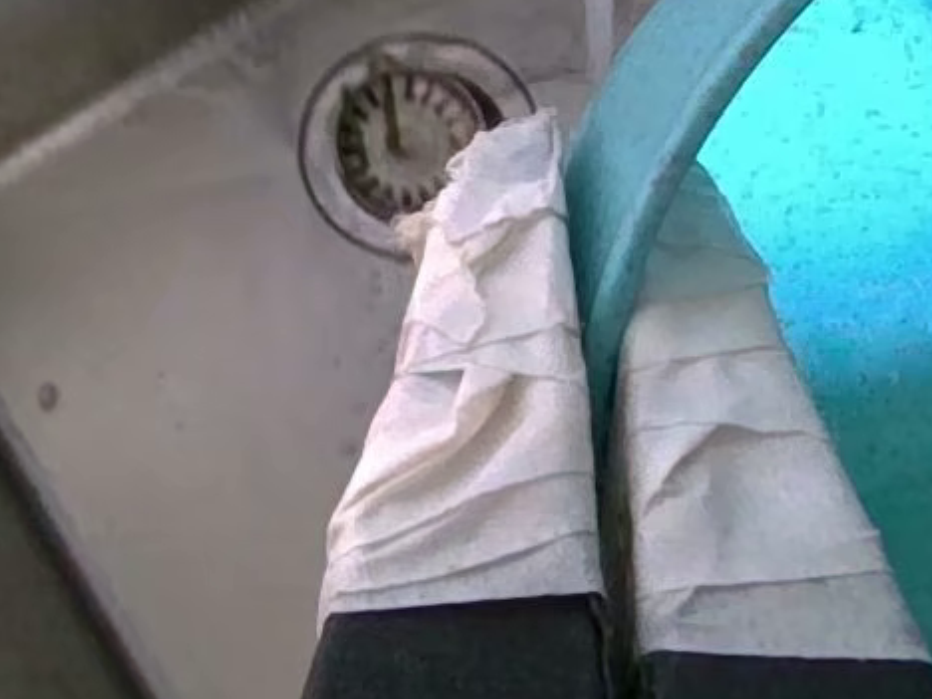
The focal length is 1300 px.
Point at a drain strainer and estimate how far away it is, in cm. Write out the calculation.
Pixel: (411, 94)
Opposite edges: (320, 213), (473, 43)
Size in pixels = √((473 − 320)² + (213 − 43)²) = 229 px
True size ≈ 11.3 cm
Depth = focal length × true size ÷ size in pixels = 1300 × 11.3 ÷ 229 = 64.1 cm
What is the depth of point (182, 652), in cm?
54.5
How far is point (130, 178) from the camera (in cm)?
61.5
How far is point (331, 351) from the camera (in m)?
0.588
